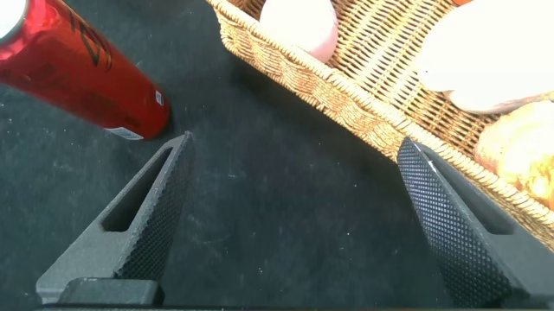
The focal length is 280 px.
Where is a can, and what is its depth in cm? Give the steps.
Pixel: (82, 73)
Edge pixels: (62, 109), (96, 32)
Apparent size = sqrt((96 - 62)**2 + (109 - 32)**2) = 84 px
Real size ~ 5.1 cm
Depth = focal length * real size / apparent size = 280 * 5.1 / 84 = 17.0 cm
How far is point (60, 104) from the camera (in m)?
0.167
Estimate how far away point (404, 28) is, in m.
0.257
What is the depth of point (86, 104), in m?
0.176
